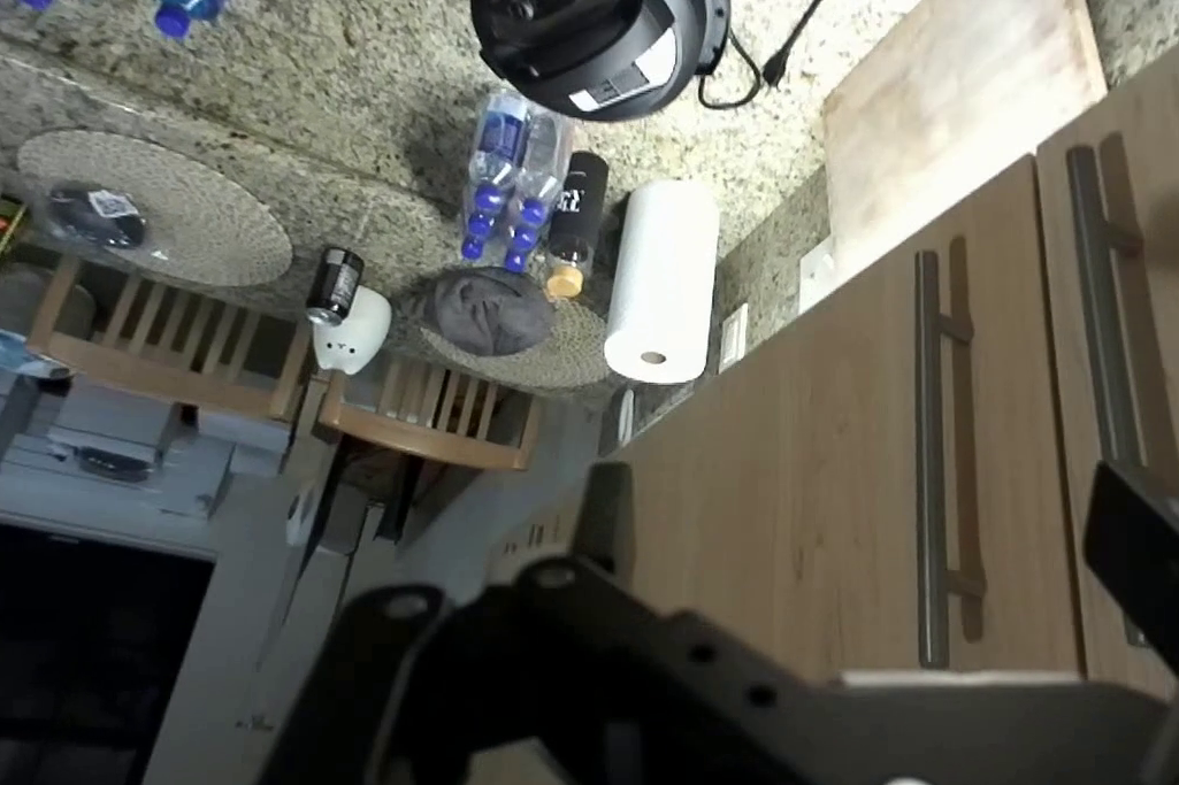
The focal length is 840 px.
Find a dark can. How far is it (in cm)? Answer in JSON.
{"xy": [338, 274], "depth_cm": 134.9}
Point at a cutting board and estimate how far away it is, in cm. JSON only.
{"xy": [982, 72], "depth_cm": 87.6}
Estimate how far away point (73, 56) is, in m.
1.118
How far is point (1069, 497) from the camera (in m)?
0.339
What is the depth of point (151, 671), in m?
4.033
